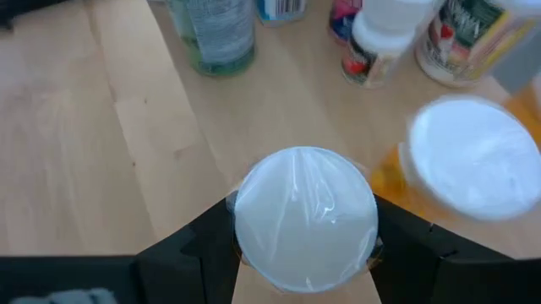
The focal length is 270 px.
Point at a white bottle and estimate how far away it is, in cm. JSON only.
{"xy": [378, 45], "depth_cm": 14.5}
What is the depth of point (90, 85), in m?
0.35
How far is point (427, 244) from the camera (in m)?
0.06
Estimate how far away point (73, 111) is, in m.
0.34
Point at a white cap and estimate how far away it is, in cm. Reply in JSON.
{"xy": [474, 151], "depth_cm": 9.1}
